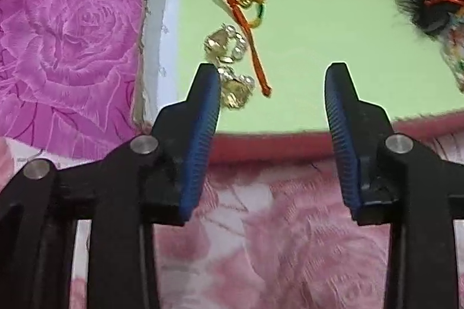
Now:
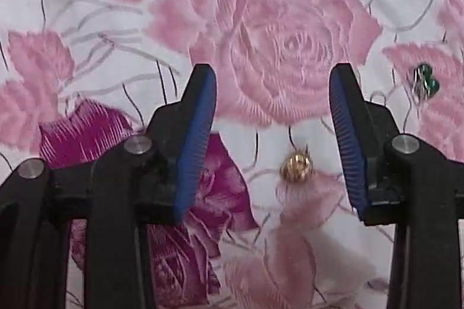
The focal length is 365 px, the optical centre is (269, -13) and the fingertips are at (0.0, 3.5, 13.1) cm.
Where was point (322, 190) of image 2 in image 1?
out of view
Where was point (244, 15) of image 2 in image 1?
[306, 269]
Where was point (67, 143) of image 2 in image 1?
out of view
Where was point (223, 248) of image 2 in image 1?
out of view
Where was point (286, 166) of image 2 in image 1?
out of view
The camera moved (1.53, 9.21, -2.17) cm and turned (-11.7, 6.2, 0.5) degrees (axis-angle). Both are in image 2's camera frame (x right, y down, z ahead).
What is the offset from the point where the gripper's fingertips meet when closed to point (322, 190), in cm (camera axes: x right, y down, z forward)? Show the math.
Match in image 1: out of view, so can't triangulate
Depth by eye ~ 13.6 cm
Right of the camera ~ 2.2 cm
Down from the camera ~ 8.6 cm
From the fingertips = (right, down, depth) - fingertips = (2.2, 8.6, 13.6) - (0.0, 3.5, 13.1) = (2.2, 5.1, 0.5) cm
Would the fingertips close on that exact spot? no
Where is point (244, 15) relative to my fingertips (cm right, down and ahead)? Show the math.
Match in image 1: (306, 269)
Lens distortion: too large to triangulate
Depth by eye ~ 18.3 cm
Right of the camera = (x - centre x) * depth / focal length = (244 - 269) * 18.3 / 365 = -1.3 cm
Down from the camera = (y - centre y) * depth / focal length = (15 - (-13)) * 18.3 / 365 = 1.4 cm
From the fingertips = (right, down, depth) - fingertips = (-1.3, 1.4, 18.3) - (0.0, 3.5, 13.1) = (-1.3, -2.1, 5.2) cm
Would the fingertips close on that exact spot? no
